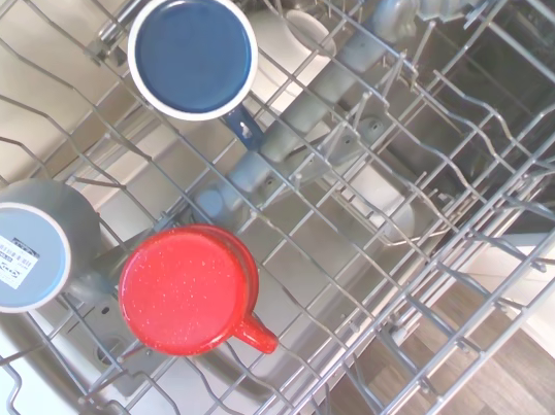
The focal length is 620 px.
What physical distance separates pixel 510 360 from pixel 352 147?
782 mm

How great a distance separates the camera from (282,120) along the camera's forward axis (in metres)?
0.496

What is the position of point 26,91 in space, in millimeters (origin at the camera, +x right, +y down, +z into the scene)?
(-295, -137, 731)

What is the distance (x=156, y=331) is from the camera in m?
0.384

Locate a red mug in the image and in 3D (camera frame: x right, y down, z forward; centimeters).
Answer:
[190, 288], at (-5.4, 5.1, 38.5)

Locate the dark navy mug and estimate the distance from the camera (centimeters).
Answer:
(192, 55), 41.3 centimeters

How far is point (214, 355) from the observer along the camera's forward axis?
2.598 ft

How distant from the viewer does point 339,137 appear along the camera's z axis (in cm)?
51.6

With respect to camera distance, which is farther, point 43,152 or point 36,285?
point 43,152

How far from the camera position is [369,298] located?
2.583ft

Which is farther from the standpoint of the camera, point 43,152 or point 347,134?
point 43,152

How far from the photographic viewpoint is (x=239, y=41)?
16.18 inches

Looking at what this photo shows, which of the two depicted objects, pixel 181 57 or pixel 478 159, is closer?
pixel 181 57

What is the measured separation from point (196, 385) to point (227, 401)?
0.045 metres

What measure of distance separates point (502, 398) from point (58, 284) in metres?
0.959

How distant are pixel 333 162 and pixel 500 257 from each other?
512 millimetres

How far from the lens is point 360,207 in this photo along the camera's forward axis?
0.832 metres

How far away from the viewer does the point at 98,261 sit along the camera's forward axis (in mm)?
503

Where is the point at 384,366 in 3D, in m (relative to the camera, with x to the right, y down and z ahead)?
(0.198, 0.296, 1.155)
